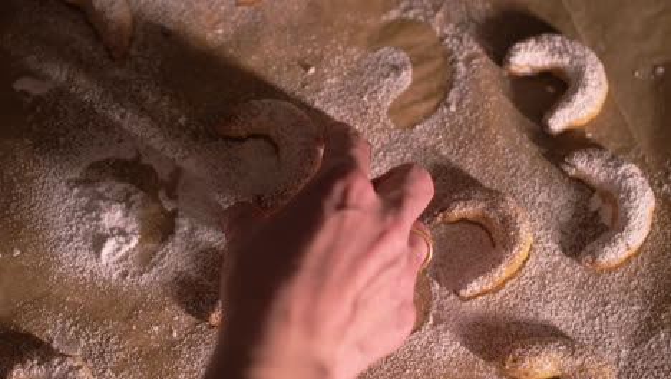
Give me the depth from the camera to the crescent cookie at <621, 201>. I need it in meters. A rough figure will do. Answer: 0.47 meters from the camera.
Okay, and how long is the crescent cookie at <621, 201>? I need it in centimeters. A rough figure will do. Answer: Around 5 centimeters, longest side.
